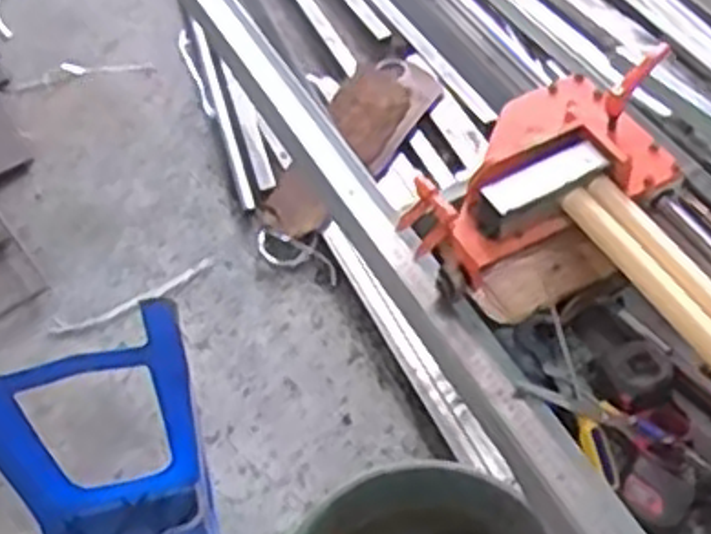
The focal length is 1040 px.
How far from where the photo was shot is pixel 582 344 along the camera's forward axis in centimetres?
104.3

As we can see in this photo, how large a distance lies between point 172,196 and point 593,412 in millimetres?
1335

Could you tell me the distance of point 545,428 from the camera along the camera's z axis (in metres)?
0.953

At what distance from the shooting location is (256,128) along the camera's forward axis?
217.7cm

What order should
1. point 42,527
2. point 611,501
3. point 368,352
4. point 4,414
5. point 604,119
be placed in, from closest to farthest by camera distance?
point 611,501
point 604,119
point 4,414
point 42,527
point 368,352

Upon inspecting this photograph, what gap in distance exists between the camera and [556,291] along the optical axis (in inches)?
43.46

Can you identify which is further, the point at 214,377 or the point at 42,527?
the point at 214,377

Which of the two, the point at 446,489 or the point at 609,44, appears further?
the point at 609,44

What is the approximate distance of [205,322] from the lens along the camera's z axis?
1.895 m

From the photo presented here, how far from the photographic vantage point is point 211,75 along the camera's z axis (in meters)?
2.304

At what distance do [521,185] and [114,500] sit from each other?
924 mm

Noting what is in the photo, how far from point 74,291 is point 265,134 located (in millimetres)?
536

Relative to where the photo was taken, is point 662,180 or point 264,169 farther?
point 264,169

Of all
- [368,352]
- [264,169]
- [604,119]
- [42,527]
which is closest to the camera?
[604,119]

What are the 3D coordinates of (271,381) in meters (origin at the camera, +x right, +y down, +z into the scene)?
(-0.148, 0.200, 1.813)

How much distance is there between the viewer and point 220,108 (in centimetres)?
227.0

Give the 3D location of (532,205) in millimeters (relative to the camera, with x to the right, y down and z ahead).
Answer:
(171, -59, 1006)

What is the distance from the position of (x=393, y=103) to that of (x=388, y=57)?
0.831 ft

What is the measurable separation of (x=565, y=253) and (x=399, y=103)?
1.101 m

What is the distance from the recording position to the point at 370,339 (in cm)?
179.8

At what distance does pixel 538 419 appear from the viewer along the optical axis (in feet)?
3.145

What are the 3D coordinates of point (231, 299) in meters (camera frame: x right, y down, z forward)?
(-0.231, 0.059, 1.917)

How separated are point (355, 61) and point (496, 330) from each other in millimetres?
1353
